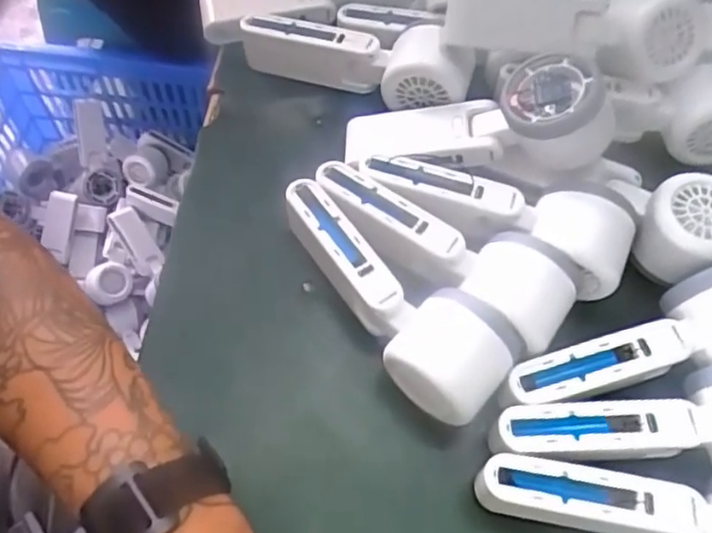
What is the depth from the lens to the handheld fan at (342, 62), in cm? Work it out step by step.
Opposite edges: (244, 52), (474, 67)
True size across the line of sight ~ 16.4 cm
Size in pixels = sqrt((474 - 244)**2 + (67 - 52)**2) = 230 px
Focal length ~ 660 px
Distance from the camera = focal length * true size / size in pixels = 660 * 16.4 / 230 = 47.1 cm
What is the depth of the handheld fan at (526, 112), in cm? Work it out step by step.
Opposite edges: (347, 123), (615, 123)
True size across the line of sight ~ 17.2 cm
Size in pixels = 615 - 347 = 268 px
Distance from the camera = focal length * true size / size in pixels = 660 * 17.2 / 268 = 42.4 cm
